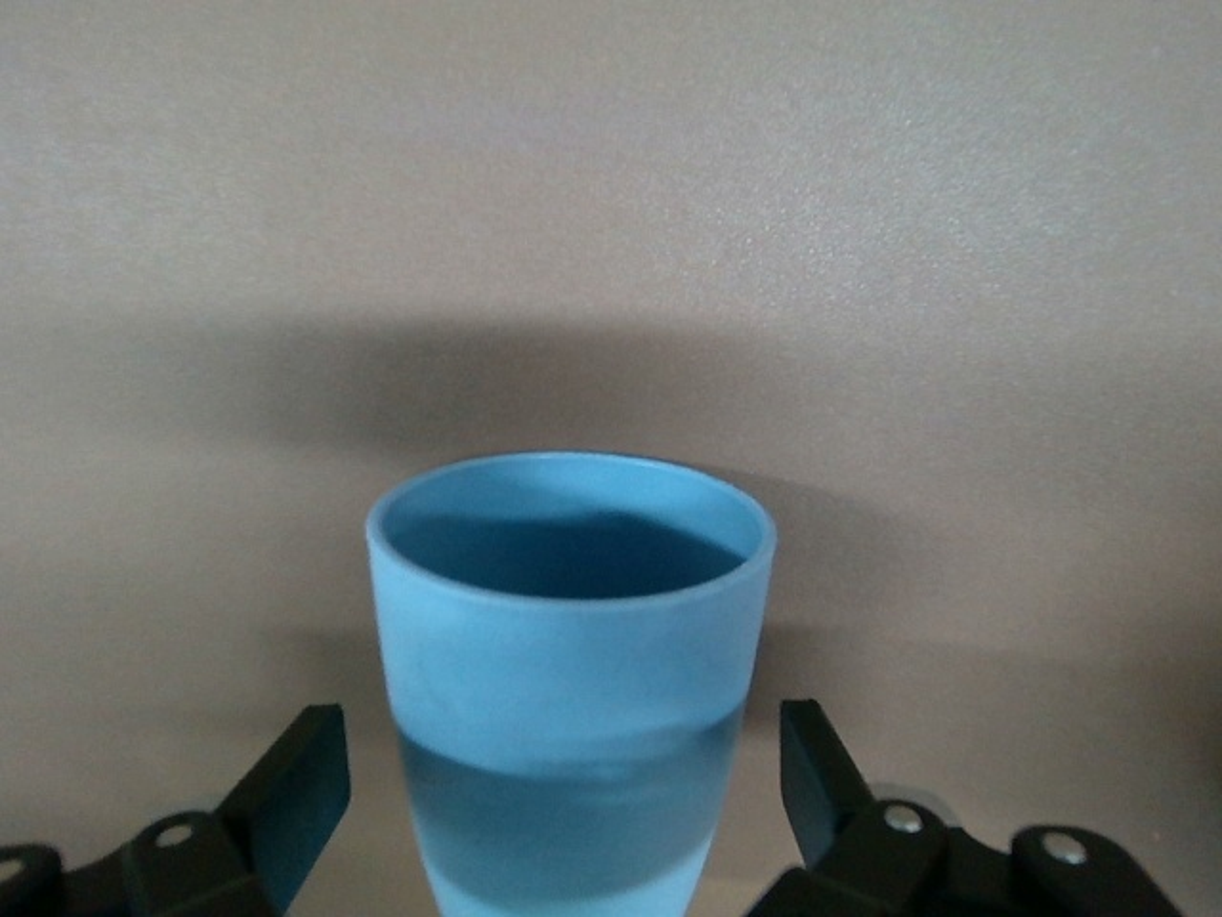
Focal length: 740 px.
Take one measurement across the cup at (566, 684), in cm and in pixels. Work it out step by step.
Physical size ≈ 6.6 cm
Edges: (386, 684), (747, 684)
Apparent size = 747 − 386 = 361 px
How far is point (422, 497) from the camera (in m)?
0.156
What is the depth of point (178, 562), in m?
0.184
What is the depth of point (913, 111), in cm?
14.9
